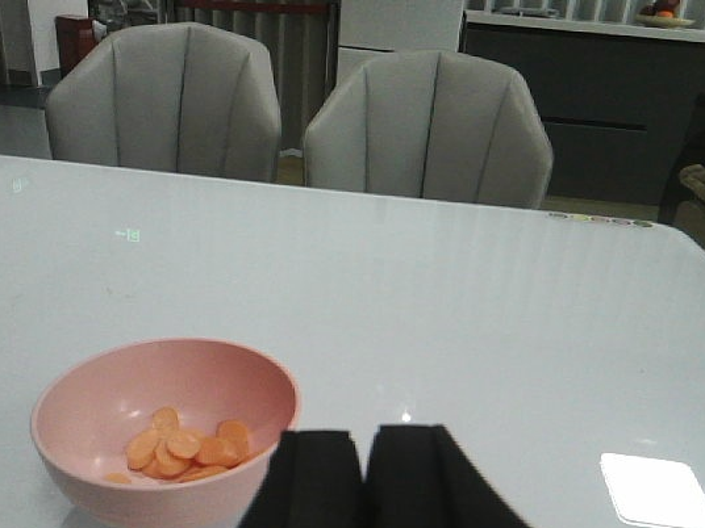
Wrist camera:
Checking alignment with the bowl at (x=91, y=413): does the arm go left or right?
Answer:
Easy: left.
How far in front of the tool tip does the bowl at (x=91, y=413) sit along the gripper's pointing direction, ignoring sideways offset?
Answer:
217 mm.
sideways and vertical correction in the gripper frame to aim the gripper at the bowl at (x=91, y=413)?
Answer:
Shift 147 mm left and 115 mm down.
